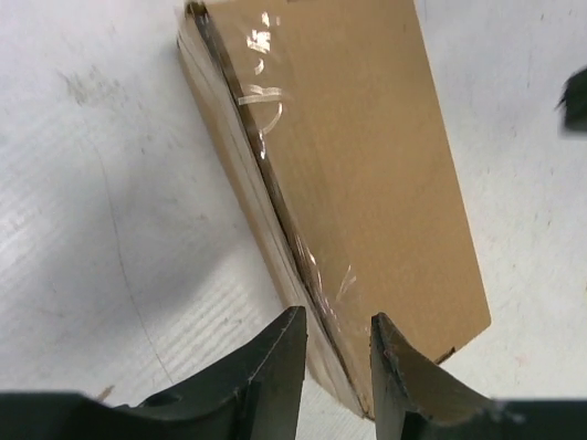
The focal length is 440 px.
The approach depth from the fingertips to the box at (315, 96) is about 76 mm.
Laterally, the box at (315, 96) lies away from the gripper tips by 10 mm to the left.
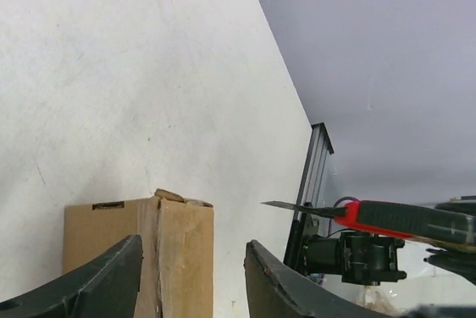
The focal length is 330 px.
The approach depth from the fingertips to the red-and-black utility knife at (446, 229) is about 25 mm.
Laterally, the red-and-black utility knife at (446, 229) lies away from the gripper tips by 138 mm to the right.
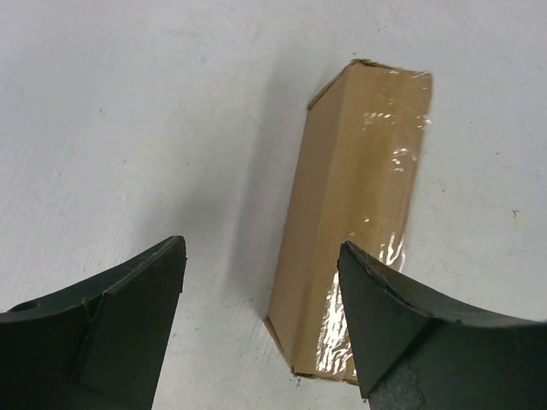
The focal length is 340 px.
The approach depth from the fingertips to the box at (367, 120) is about 83 mm.
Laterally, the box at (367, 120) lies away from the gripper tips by 60 mm to the right.
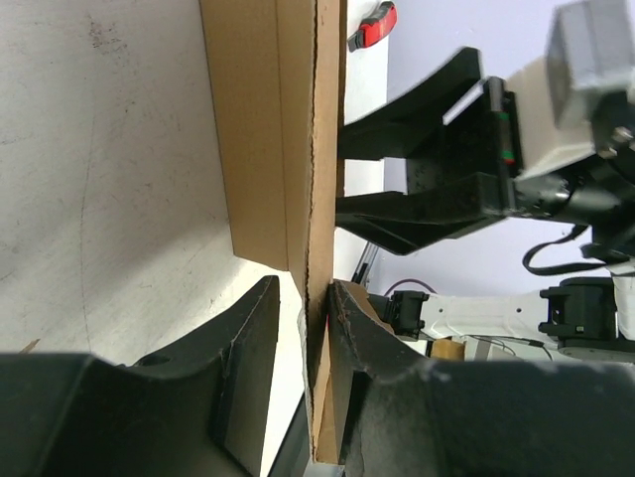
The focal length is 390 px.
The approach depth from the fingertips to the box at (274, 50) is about 122 mm.
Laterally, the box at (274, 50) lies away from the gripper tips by 18 mm to the left.
